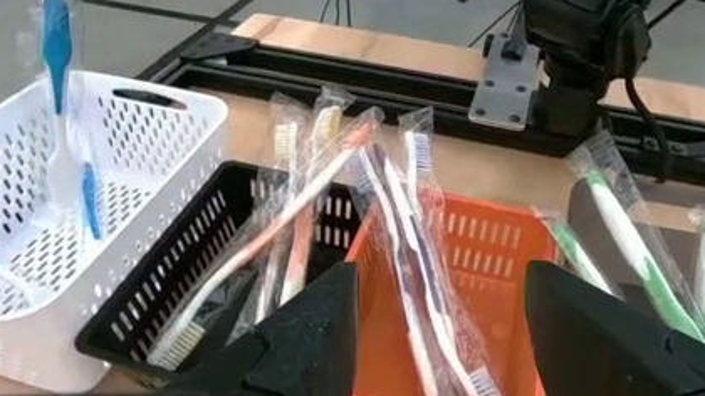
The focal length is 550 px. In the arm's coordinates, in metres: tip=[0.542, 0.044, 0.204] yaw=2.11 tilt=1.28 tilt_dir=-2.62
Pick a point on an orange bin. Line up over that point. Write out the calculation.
Orange bin: pixel (494, 239)
Where the gripper would land: below the image
Gap right in the image: about 0.063 m
Gap up in the image: about 0.179 m
Image right, in the arm's axes = (cos(yaw), sin(yaw)) = (cos(2.11), sin(2.11)) = (-0.513, 0.858)
Image up, in the arm's axes = (-sin(yaw), cos(yaw)) = (-0.858, -0.513)
Move = gap right * image right + gap up * image up = 0.063 * (-0.513, 0.858) + 0.179 * (-0.858, -0.513) = (-0.186, -0.038) m
Goal = tip + move = (0.542, 0.044) + (-0.186, -0.038) = (0.356, 0.006) m
Distance to move = sqrt((-0.186)^2 + (-0.038)^2) = 0.190 m
Lined up before the move (within 0.02 m)? 0.190 >= 0.02, so no
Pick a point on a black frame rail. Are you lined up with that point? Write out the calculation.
Black frame rail: pixel (388, 91)
Where the gripper would land: below the image
Gap right in the image: about -0.003 m
Gap up in the image: about 0.406 m
Image right, in the arm's axes = (cos(yaw), sin(yaw)) = (cos(2.11), sin(2.11)) = (-0.513, 0.858)
Image up, in the arm's axes = (-sin(yaw), cos(yaw)) = (-0.858, -0.513)
Move = gap right * image right + gap up * image up = -0.003 * (-0.513, 0.858) + 0.406 * (-0.858, -0.513) = (-0.347, -0.211) m
Goal = tip + move = (0.542, 0.044) + (-0.347, -0.211) = (0.195, -0.167) m
Distance to move = sqrt((-0.347)^2 + (-0.211)^2) = 0.406 m
Lined up (within 0.02 m)? 0.406 >= 0.02, so no
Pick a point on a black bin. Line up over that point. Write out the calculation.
Black bin: pixel (192, 239)
Where the gripper would land: below the image
Gap right in the image: about -0.124 m
Gap up in the image: about 0.172 m
Image right, in the arm's axes = (cos(yaw), sin(yaw)) = (cos(2.11), sin(2.11)) = (-0.513, 0.858)
Image up, in the arm's axes = (-sin(yaw), cos(yaw)) = (-0.858, -0.513)
Move = gap right * image right + gap up * image up = -0.124 * (-0.513, 0.858) + 0.172 * (-0.858, -0.513) = (-0.084, -0.195) m
Goal = tip + move = (0.542, 0.044) + (-0.084, -0.195) = (0.458, -0.151) m
Distance to move = sqrt((-0.084)^2 + (-0.195)^2) = 0.212 m
Lined up before the move (within 0.02 m)? 0.212 >= 0.02, so no
